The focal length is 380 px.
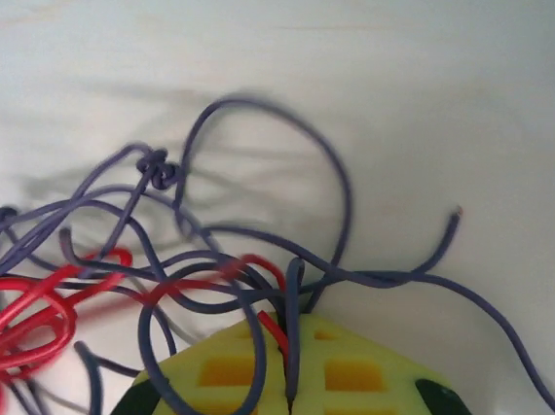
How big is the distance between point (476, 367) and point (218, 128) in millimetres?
84

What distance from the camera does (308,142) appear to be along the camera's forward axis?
0.301ft

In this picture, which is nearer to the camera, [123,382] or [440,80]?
[440,80]

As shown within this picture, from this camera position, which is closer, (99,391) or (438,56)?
(438,56)

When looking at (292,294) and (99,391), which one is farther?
(99,391)

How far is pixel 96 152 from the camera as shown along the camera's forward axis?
106 millimetres

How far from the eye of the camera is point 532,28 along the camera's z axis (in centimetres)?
7.8

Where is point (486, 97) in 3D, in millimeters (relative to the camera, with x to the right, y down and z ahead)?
(46, -24, 81)

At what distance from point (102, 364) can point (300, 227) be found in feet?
0.233

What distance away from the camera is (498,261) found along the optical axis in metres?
0.084

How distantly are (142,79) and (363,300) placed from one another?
80mm

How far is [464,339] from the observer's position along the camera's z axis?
8.7 centimetres

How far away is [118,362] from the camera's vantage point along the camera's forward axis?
0.360ft

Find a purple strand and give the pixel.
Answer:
(291,299)

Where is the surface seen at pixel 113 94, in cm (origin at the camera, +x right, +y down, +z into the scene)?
(-4.4, -3.1, 10.4)

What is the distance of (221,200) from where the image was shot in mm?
99

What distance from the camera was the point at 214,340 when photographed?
3.09 inches

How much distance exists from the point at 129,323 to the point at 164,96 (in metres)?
0.063
